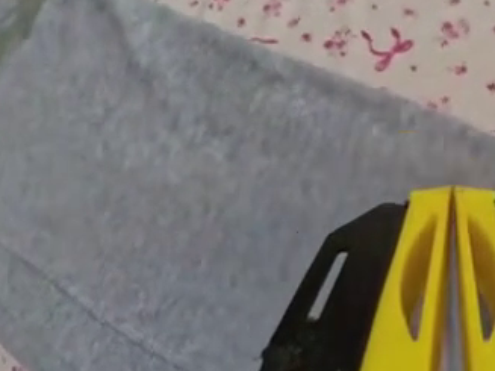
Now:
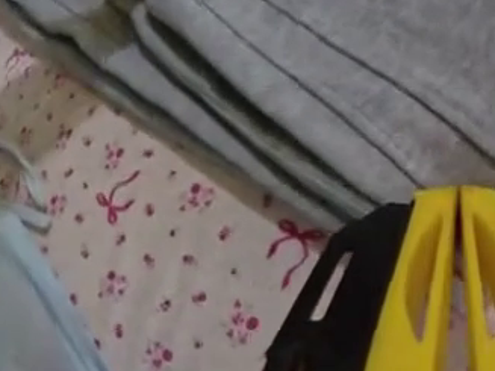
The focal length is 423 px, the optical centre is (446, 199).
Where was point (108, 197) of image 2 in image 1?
out of view
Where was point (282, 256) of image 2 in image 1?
out of view
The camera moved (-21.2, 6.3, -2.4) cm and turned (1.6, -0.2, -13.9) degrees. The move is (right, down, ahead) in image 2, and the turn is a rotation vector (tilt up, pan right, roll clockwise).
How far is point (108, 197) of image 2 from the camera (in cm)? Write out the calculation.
In image 1: out of view, so can't triangulate
Estimated depth ~ 23.5 cm
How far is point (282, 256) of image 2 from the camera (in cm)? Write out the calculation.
In image 1: out of view, so can't triangulate
Estimated depth ~ 22.7 cm
